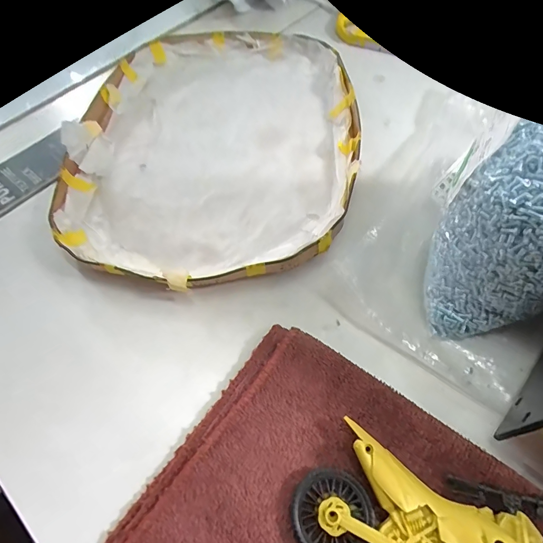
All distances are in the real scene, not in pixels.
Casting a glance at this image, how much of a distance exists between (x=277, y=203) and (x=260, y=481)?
0.186 meters

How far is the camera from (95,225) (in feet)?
0.954

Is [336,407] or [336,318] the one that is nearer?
[336,407]

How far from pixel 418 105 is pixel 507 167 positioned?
213 mm

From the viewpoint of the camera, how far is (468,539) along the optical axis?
15.3 centimetres

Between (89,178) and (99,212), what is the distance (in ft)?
0.131

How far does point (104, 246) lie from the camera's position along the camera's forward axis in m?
0.274

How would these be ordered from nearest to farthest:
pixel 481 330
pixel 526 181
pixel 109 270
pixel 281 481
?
pixel 526 181 < pixel 281 481 < pixel 481 330 < pixel 109 270

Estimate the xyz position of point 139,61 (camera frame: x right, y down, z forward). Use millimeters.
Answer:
(-136, -216, 375)

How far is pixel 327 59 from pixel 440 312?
0.278 metres

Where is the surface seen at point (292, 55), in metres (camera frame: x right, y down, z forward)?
(0.022, -0.225, 0.380)

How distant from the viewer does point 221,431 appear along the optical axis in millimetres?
198

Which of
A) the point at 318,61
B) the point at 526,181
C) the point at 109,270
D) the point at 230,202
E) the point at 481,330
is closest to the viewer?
the point at 526,181

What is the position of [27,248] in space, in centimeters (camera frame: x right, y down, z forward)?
(-18.9, -1.8, 28.3)

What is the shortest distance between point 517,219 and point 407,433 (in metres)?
0.118

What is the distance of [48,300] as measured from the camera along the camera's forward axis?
10.97 inches

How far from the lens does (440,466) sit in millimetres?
184

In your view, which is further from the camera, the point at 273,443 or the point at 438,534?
the point at 273,443

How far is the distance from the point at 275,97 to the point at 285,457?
318 millimetres

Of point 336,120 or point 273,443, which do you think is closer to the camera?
point 273,443

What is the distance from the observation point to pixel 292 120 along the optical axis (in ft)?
1.127

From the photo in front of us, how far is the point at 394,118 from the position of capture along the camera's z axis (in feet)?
1.093

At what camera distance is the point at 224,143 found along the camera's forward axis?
13.11 inches
